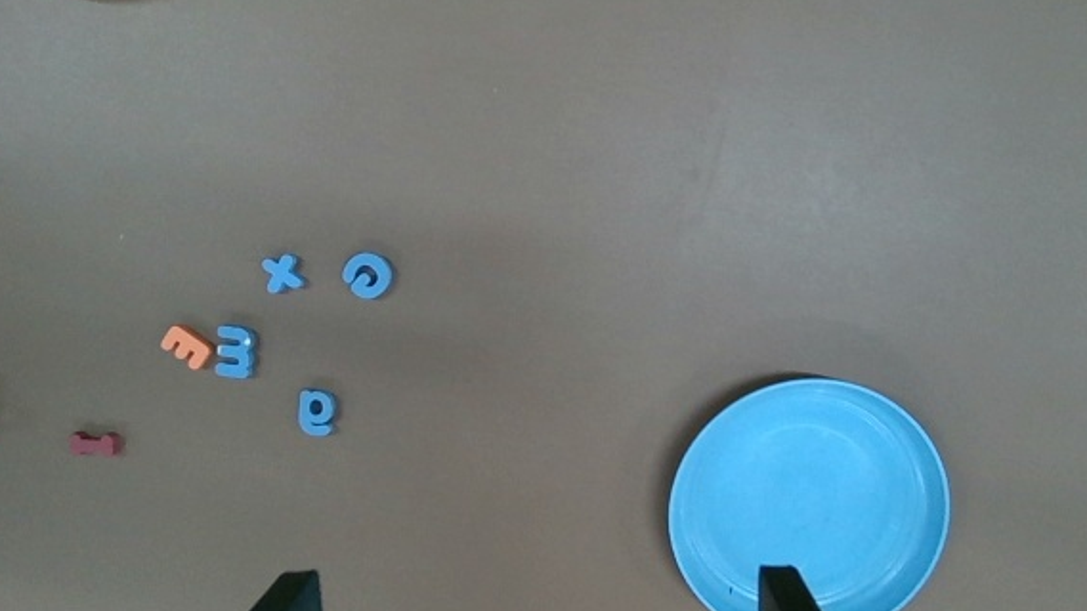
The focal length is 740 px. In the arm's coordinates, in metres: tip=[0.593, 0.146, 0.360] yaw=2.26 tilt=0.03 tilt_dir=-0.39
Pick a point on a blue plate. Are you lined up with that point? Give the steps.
Blue plate: at (810, 476)
Spot straight below the gripper: (584, 328)
Error right in the image ≈ 0.163 m
Error up in the image ≈ -0.109 m
Image right, in the arm's axes = (cos(yaw), sin(yaw)) = (cos(2.26), sin(2.26)) = (-0.636, 0.772)
Image up, in the arm's axes = (-sin(yaw), cos(yaw)) = (-0.772, -0.636)
Move = error right × image right + error up × image up = 0.163 × (-0.636, 0.772) + (-0.109) × (-0.772, -0.636) = (-0.020, 0.195) m
New position = tip + move = (0.593, 0.146) + (-0.020, 0.195) = (0.573, 0.341) m
Distance to move = √((-0.020)² + 0.195²) = 0.196 m
Lined up (within 0.02 m)? 0.196 ≥ 0.02, so no
